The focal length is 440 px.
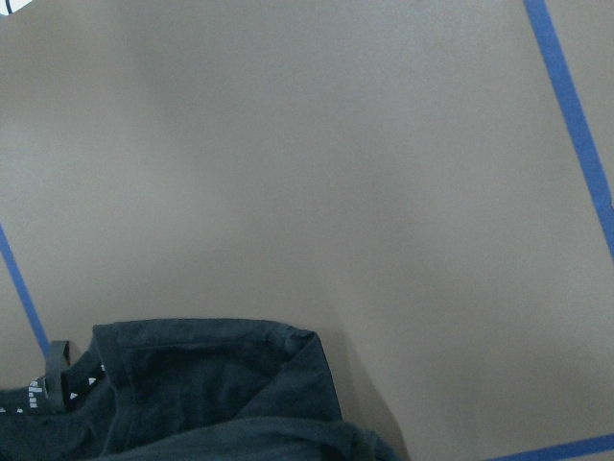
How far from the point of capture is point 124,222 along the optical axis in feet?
1.036

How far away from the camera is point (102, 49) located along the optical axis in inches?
11.98

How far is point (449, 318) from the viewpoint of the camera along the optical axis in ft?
0.887

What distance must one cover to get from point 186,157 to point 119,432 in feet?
0.702

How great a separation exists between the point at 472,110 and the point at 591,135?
0.064 metres

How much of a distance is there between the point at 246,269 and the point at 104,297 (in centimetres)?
11.6

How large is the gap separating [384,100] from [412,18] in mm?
48

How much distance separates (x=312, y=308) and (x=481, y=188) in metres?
0.128

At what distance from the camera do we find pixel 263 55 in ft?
0.913

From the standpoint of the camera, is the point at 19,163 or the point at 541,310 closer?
the point at 541,310

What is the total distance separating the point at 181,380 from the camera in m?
0.316

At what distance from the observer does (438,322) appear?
27.2 centimetres

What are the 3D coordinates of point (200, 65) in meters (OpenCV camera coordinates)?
(-0.070, -0.106, 0.289)

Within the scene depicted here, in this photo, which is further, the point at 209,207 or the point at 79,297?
the point at 79,297

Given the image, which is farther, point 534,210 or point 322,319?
point 322,319

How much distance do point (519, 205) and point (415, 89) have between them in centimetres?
8.9

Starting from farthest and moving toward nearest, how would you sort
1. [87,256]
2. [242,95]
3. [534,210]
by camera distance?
[87,256] → [242,95] → [534,210]

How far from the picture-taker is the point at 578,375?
0.841 feet

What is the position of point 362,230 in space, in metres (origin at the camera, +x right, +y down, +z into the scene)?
(0.034, 0.001, 0.277)

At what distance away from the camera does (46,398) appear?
34.5cm

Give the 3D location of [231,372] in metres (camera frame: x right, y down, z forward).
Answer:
(-0.053, 0.098, 0.306)

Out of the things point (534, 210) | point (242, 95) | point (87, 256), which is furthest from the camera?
point (87, 256)

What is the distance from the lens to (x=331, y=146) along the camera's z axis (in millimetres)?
275
